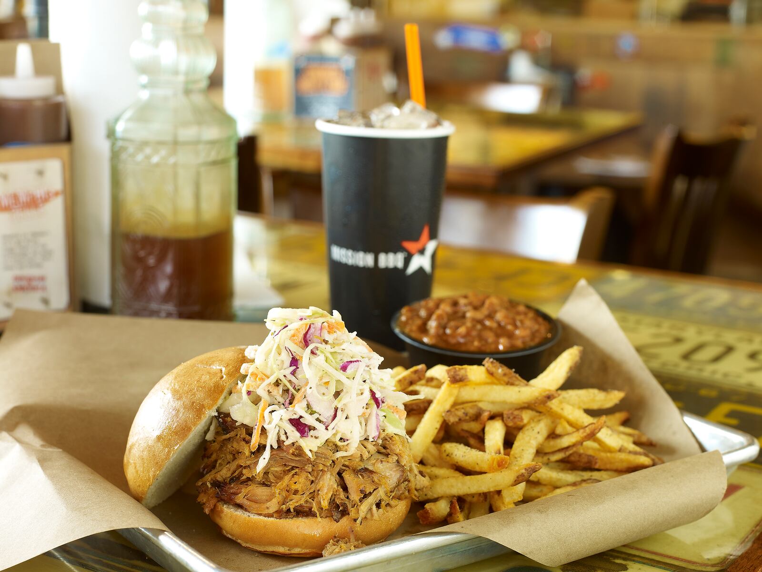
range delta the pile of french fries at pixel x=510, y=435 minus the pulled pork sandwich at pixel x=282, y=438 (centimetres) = 10.6
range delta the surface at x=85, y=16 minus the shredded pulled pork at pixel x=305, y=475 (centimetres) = 28.9
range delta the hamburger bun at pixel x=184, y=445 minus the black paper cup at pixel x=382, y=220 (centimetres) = -22.1
